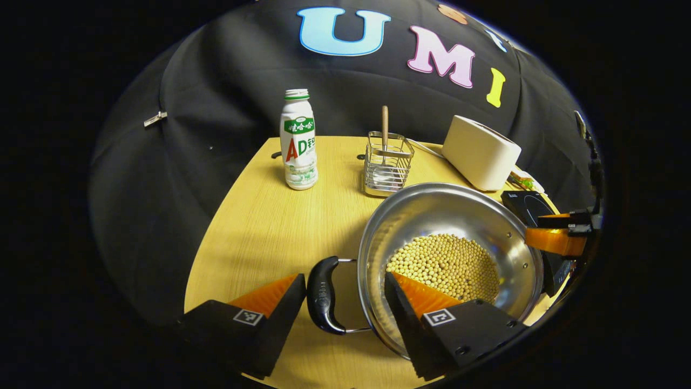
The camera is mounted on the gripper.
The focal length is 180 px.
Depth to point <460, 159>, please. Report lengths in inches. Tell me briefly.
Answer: Close to 16.6 inches.
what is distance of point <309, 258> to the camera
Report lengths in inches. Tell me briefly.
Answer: About 8.2 inches from the camera.
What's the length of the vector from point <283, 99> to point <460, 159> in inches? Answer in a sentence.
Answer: I get 23.2 inches.
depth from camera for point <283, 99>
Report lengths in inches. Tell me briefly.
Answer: 18.0 inches, roughly.
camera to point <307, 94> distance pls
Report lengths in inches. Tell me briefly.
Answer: Somewhere near 8.5 inches.
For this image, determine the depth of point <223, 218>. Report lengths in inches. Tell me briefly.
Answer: Looks like 9.2 inches.
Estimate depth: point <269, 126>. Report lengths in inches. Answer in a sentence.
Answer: Its depth is about 20.0 inches.
